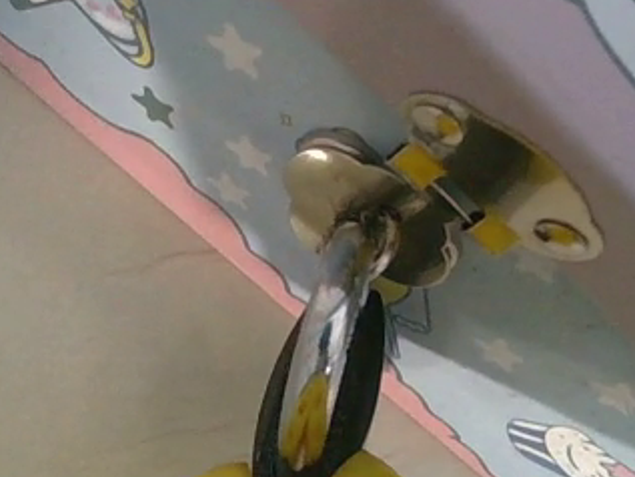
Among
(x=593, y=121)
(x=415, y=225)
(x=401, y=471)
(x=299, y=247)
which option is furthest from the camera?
(x=401, y=471)

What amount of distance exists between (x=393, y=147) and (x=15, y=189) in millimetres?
62

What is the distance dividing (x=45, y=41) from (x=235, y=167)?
0.031 metres

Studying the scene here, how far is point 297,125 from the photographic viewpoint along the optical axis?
0.284 ft

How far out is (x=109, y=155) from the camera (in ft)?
0.393

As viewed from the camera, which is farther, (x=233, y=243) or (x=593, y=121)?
(x=233, y=243)

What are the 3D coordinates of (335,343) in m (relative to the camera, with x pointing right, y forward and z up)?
(0.002, 0.089, -0.012)

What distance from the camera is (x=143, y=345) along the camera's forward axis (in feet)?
0.387

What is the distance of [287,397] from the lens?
9.0 cm

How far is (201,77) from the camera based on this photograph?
89 millimetres

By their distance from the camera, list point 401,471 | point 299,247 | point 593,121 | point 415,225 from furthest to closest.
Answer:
1. point 401,471
2. point 299,247
3. point 415,225
4. point 593,121

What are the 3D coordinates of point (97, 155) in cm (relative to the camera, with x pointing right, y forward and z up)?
(-3.4, 12.0, 1.3)

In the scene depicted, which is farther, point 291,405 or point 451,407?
point 451,407

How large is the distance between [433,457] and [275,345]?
35 millimetres

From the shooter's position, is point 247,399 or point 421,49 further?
point 247,399

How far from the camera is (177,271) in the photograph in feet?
0.402

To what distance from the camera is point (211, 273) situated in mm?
125

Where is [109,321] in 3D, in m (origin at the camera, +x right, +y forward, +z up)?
(-0.031, 0.116, -0.012)

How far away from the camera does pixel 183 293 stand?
4.81 inches

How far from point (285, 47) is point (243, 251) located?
49 millimetres

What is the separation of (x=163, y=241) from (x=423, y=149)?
5.9 cm

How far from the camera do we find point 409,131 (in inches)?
2.92
